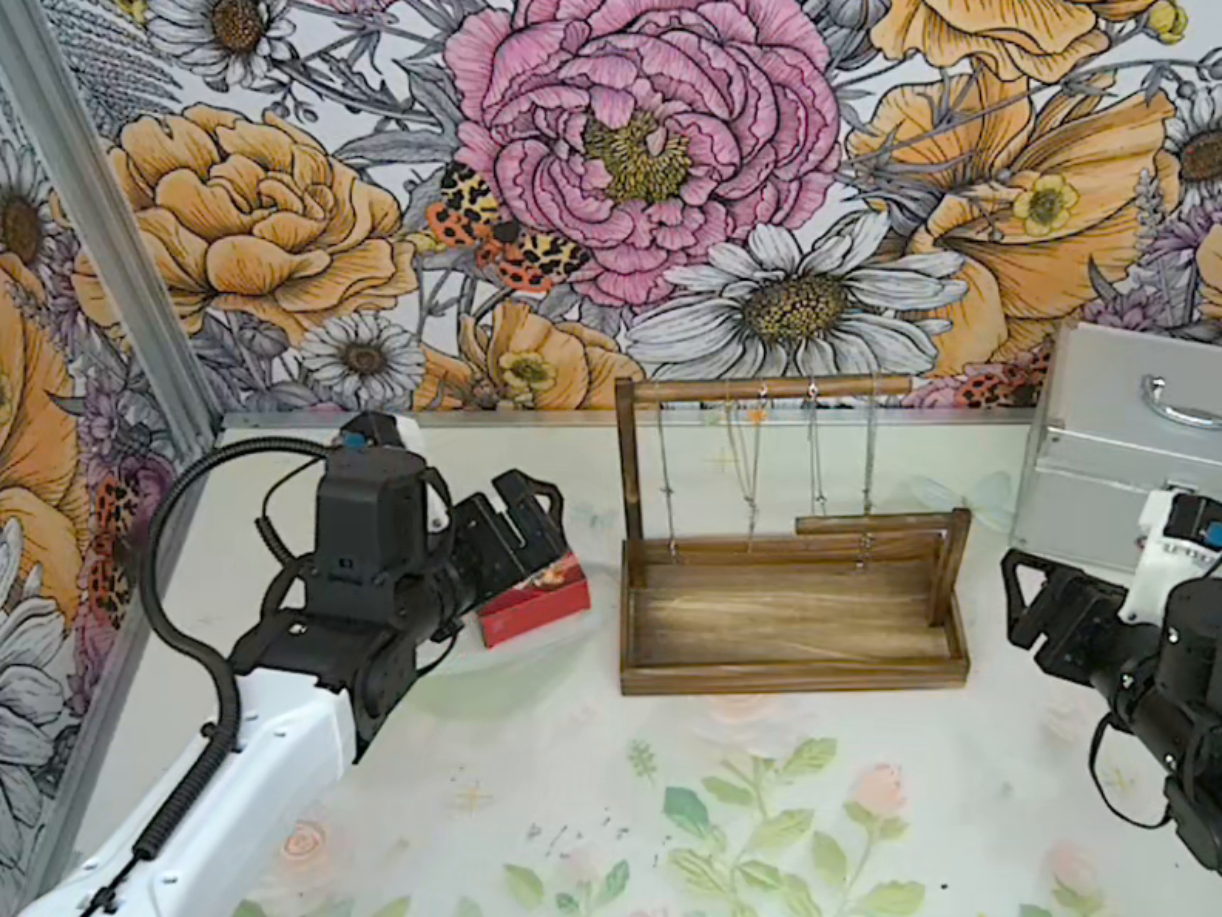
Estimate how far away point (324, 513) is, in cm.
64.0
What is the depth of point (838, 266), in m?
1.138
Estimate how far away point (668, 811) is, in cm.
95.5
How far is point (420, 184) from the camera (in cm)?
106.0
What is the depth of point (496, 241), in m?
1.108
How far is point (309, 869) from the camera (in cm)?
92.9
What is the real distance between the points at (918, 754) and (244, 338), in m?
0.790
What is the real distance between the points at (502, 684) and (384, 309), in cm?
40.8
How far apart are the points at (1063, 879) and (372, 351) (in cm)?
83.0
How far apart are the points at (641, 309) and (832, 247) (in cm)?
20.1
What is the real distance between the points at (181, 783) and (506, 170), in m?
0.690
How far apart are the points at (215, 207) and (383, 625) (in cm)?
61.0
